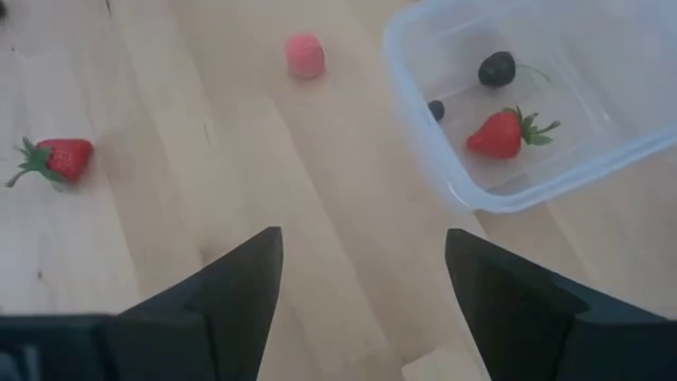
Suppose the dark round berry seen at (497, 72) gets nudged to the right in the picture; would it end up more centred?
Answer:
no
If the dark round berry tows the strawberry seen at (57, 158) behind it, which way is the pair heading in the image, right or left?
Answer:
right
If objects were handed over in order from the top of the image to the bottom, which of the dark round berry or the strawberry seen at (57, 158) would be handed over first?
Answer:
the dark round berry
